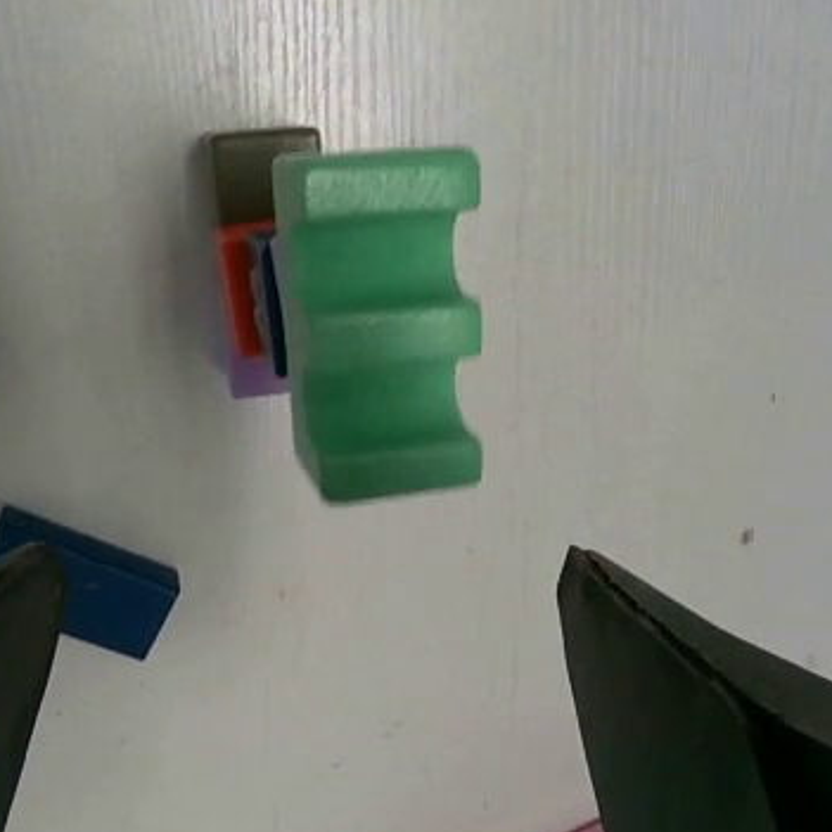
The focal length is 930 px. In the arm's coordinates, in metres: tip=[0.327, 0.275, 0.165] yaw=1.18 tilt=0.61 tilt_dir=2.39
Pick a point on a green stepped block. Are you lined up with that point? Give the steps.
Green stepped block: at (382, 321)
Spot straight below the gripper: (212, 368)
Gap right in the image ≈ 0.017 m
Gap up in the image ≈ 0.036 m
Image right, in the arm's axes = (cos(yaw), sin(yaw)) = (cos(1.18), sin(1.18)) = (0.381, 0.925)
Image up, in the arm's axes = (-sin(yaw), cos(yaw)) = (-0.925, 0.381)
Move = gap right * image right + gap up * image up = 0.017 * (0.381, 0.925) + 0.036 * (-0.925, 0.381) = (-0.027, 0.029) m
New position = tip + move = (0.327, 0.275) + (-0.027, 0.029) = (0.300, 0.304) m
Length of the move = sqrt((-0.027)^2 + 0.029^2) = 0.040 m
Lined up (within 0.02 m)? 0.040 >= 0.02, so no
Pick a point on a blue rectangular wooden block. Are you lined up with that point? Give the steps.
Blue rectangular wooden block: at (124, 593)
Spot straight below the gripper: (212, 368)
Gap right in the image ≈ -0.031 m
Gap up in the image ≈ -0.069 m
Image right, in the arm's axes = (cos(yaw), sin(yaw)) = (cos(1.18), sin(1.18)) = (0.381, 0.925)
Image up, in the arm's axes = (-sin(yaw), cos(yaw)) = (-0.925, 0.381)
Move = gap right * image right + gap up * image up = -0.031 * (0.381, 0.925) + (-0.069) * (-0.925, 0.381) = (0.052, -0.055) m
New position = tip + move = (0.327, 0.275) + (0.052, -0.055) = (0.379, 0.220) m
Length of the move = sqrt(0.052^2 + (-0.055)^2) = 0.076 m
Lined up (within 0.02 m)? 0.076 >= 0.02, so no
